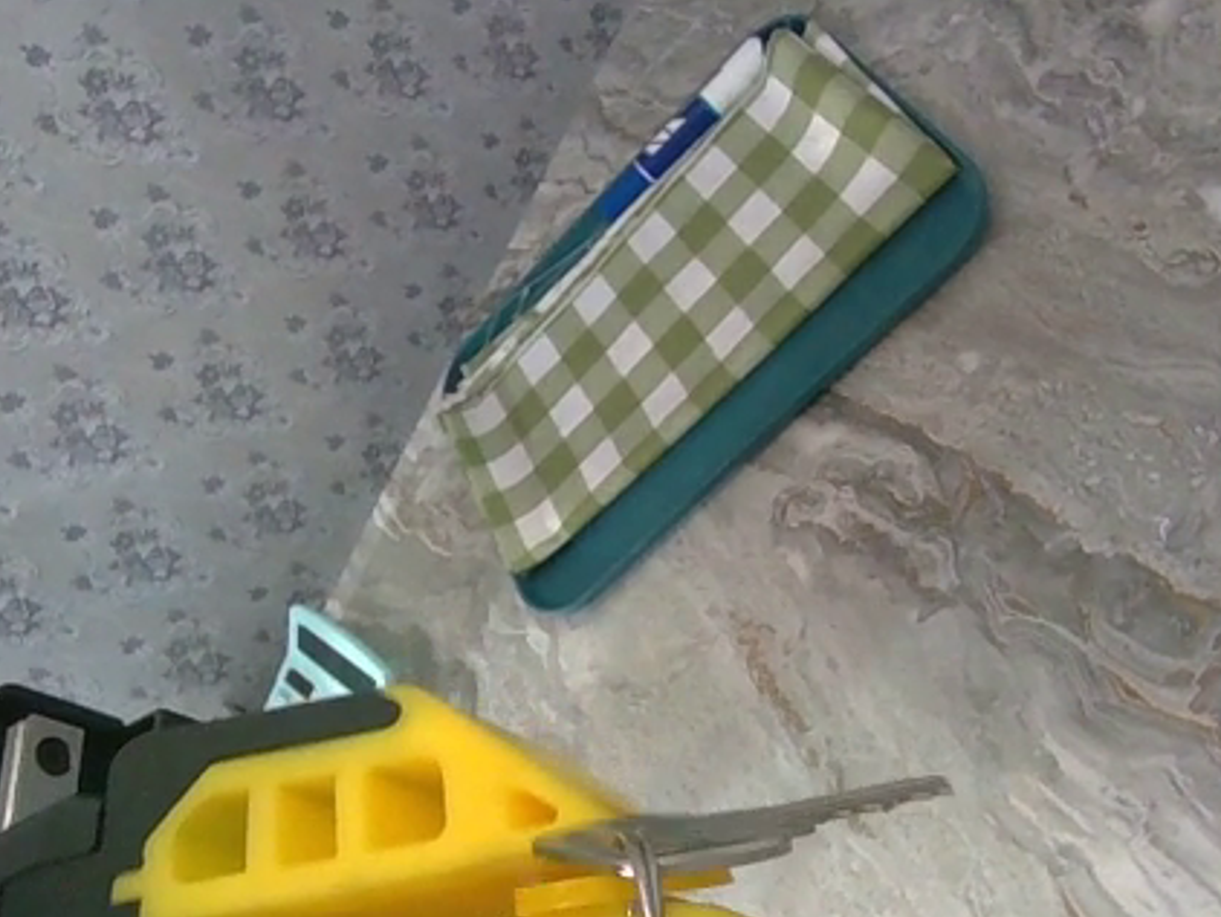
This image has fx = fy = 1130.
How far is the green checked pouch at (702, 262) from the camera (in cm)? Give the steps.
Physical size ≈ 30.1 cm
Edges: (474, 491), (875, 90)
Apparent size = √((875 - 474)² + (491 - 90)²) = 567 px
Distance from the camera = focal length · physical size / apparent size = 1130 · 30.1 / 567 = 60.0 cm
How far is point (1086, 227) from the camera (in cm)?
47.4
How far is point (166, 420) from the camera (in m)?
0.692
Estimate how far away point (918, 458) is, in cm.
48.9
